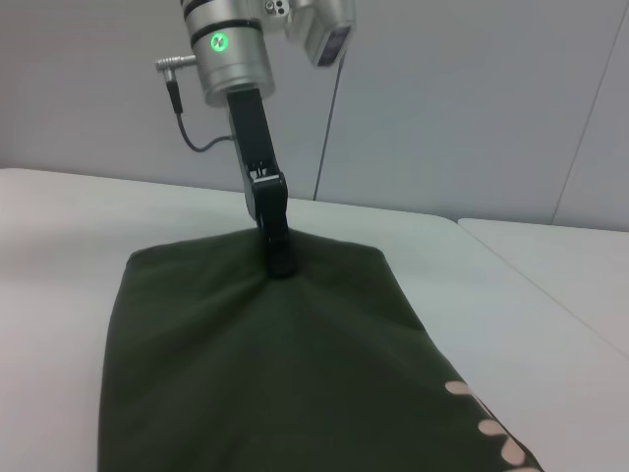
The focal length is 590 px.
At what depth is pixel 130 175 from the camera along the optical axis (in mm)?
774

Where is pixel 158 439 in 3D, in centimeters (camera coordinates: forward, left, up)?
(31.1, 8.4, -10.4)

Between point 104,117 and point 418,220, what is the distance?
43.5 centimetres

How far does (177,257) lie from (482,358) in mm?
278

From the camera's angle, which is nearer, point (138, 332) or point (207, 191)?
point (138, 332)

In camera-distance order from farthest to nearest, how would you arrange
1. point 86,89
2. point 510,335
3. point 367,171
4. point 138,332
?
point 367,171, point 86,89, point 510,335, point 138,332

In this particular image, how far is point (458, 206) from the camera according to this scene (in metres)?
0.904

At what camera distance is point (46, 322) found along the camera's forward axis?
0.435 m

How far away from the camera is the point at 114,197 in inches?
27.48

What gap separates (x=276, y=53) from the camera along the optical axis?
0.755m

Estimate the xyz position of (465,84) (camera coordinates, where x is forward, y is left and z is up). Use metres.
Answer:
(0.828, -0.201, 0.213)

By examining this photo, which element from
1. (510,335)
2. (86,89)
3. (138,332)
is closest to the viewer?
(138,332)

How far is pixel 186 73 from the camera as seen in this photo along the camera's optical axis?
0.742 meters

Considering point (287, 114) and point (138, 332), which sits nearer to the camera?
point (138, 332)

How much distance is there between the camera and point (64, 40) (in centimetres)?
69.8

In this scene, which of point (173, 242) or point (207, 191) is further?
point (207, 191)

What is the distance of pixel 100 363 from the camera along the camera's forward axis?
40.2cm

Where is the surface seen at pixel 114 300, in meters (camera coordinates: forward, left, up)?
(0.482, 0.165, -0.050)

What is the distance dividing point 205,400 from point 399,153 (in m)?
0.577

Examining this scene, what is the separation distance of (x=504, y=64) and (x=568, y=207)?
10.54 inches

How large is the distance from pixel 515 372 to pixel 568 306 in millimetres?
192

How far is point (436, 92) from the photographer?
823mm

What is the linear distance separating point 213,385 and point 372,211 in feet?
1.718
